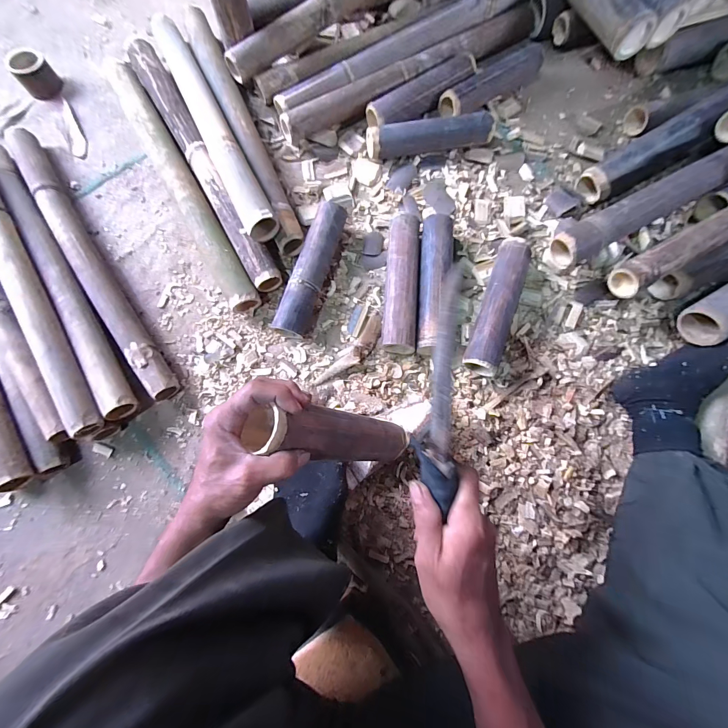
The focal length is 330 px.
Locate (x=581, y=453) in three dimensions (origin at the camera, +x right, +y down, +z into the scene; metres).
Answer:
(0.381, 0.157, 0.578)

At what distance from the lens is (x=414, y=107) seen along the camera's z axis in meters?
0.69

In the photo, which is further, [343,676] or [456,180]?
[456,180]

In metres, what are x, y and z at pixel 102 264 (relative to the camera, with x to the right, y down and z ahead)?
(-0.497, -0.190, 0.629)

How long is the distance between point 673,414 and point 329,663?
0.63 metres

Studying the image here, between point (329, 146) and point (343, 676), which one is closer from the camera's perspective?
point (343, 676)

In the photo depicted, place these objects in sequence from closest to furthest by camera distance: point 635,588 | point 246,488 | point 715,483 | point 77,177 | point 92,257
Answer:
point 246,488
point 635,588
point 715,483
point 92,257
point 77,177

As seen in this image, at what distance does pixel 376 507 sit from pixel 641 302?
63.6 centimetres

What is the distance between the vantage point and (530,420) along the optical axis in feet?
1.93

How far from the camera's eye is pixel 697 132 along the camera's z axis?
0.65m

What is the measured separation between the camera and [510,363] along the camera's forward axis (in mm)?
612

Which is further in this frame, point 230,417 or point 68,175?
point 68,175

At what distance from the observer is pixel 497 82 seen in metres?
0.72

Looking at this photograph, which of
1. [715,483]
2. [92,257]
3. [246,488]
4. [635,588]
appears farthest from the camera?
[92,257]

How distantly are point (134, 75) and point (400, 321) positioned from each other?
0.78 metres

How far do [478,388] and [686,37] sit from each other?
36.64 inches

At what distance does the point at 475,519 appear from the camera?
0.946 feet

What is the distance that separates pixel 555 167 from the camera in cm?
72.2

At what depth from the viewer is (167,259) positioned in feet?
2.15

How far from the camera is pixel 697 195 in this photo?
57.6 cm

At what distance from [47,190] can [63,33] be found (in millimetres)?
494

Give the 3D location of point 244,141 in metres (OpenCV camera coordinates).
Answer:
(-0.232, -0.434, 0.645)

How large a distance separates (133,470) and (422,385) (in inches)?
20.75
